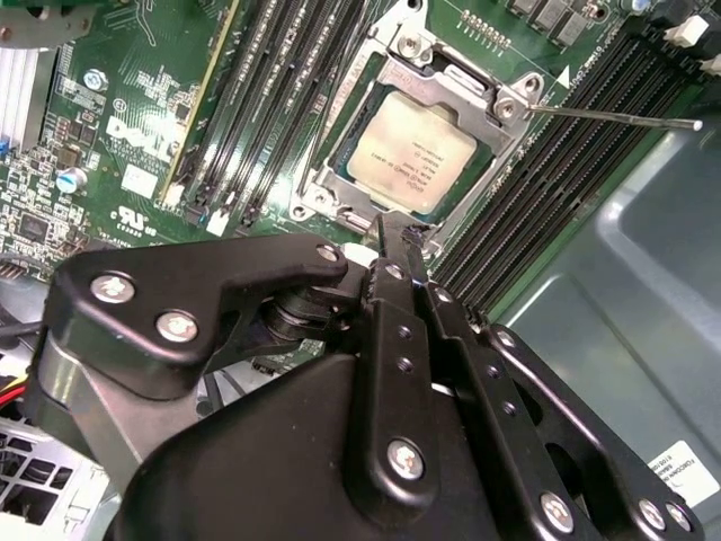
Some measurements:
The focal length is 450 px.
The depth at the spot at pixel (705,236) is 6.3 inches.
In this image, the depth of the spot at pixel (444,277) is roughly 8.6 inches.
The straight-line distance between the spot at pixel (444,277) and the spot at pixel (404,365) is 5.5 inches.
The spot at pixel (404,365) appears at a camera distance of 3.3 inches.
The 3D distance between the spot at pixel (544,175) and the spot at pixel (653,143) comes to 1.9 inches.
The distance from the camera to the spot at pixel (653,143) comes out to 7.5 inches.
